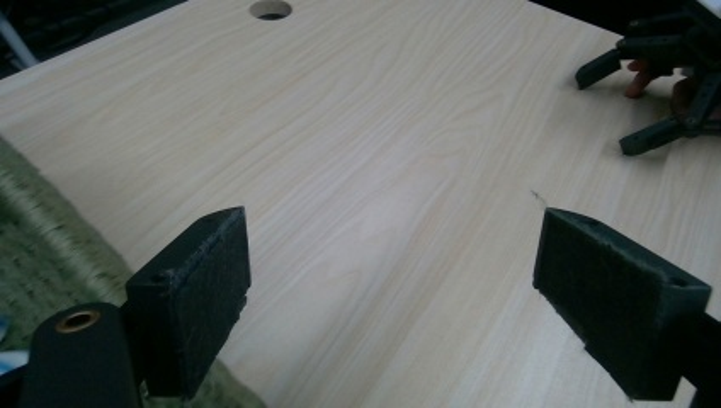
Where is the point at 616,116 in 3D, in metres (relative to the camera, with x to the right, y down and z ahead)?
(0.252, -0.087, 0.360)

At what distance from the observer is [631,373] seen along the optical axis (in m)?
0.069

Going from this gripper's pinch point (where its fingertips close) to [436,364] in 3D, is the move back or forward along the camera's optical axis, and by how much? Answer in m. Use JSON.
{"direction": "forward", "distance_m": 0.102}

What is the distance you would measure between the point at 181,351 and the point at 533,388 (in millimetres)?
212

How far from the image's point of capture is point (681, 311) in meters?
0.063

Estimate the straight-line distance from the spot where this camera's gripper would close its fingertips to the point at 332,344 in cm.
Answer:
13.2

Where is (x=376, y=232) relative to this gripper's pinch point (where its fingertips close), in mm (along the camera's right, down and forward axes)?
(2, 12, 151)

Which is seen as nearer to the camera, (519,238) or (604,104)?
(519,238)

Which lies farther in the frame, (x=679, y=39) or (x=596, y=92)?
(x=596, y=92)

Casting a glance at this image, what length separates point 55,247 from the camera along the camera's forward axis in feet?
0.372

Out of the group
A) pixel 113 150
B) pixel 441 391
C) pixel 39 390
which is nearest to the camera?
pixel 39 390

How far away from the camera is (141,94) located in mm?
333

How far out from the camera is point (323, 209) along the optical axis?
272mm

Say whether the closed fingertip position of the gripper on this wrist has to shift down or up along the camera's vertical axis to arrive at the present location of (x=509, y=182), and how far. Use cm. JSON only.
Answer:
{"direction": "up", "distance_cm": 2.5}

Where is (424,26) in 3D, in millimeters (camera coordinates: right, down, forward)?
(75, -209, 432)

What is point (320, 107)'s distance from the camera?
33.7cm

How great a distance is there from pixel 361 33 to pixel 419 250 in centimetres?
27.6

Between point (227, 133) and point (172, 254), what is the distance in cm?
25.9

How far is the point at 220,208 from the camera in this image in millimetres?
268

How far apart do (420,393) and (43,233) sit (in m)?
0.189

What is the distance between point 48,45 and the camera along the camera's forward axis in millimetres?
1452

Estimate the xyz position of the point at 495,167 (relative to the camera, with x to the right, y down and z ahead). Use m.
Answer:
(0.113, -0.031, 0.309)

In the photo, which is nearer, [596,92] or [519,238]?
[519,238]

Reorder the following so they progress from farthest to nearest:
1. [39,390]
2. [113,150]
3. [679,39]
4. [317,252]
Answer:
[679,39] > [113,150] > [317,252] > [39,390]

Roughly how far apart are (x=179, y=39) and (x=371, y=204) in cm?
28.5

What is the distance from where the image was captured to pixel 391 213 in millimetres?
275

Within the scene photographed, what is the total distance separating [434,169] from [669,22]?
0.256m
